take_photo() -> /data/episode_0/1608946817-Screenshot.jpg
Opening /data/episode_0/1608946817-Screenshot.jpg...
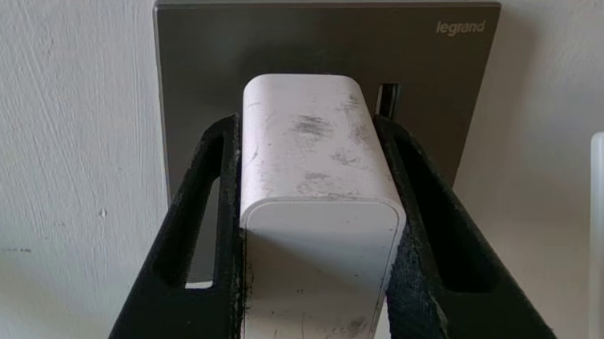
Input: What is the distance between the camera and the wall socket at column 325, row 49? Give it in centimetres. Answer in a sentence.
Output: The camera is 12.9 cm from the wall socket at column 325, row 49.
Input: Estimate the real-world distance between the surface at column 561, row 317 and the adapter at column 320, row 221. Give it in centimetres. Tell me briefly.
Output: Somewhere around 16.4 cm.
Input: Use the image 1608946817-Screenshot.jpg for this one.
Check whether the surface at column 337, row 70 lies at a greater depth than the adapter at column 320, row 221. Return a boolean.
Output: true
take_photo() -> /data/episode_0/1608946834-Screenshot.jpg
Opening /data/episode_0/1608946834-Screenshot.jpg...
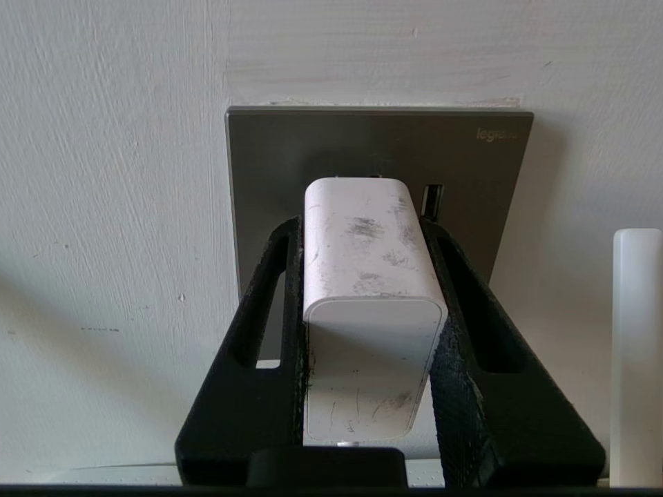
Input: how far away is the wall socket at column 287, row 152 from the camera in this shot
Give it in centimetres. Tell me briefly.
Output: Around 12.3 cm.
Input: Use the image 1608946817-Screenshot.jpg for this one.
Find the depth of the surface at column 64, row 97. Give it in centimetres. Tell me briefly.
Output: Depth: 13.2 cm.
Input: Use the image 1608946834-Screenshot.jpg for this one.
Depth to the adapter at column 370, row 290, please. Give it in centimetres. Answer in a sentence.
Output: That's 8.8 cm.
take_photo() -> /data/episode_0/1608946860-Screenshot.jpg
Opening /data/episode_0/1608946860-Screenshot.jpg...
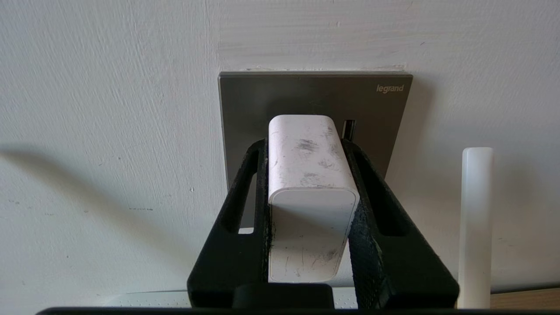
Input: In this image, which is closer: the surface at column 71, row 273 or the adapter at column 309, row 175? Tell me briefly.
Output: Closer: the adapter at column 309, row 175
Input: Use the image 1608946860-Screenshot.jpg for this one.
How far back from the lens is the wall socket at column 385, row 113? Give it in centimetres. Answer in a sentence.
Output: It's about 13.2 cm away.
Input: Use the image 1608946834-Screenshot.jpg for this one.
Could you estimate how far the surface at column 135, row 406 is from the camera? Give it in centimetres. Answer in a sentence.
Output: It's roughly 17.6 cm from the lens.
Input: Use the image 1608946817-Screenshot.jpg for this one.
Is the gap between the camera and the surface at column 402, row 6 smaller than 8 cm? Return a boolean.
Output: false
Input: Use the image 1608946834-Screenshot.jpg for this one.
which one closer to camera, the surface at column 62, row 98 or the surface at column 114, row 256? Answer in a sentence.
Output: The surface at column 62, row 98 is closer to the camera.
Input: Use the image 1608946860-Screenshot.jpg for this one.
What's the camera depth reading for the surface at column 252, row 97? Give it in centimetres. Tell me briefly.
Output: Looks like 12.3 cm.
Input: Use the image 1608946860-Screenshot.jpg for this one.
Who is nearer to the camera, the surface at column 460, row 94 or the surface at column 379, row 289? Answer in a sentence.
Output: That would be the surface at column 379, row 289.
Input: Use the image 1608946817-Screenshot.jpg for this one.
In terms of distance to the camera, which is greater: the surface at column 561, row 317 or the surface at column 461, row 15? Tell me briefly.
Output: The surface at column 561, row 317, I'd say.
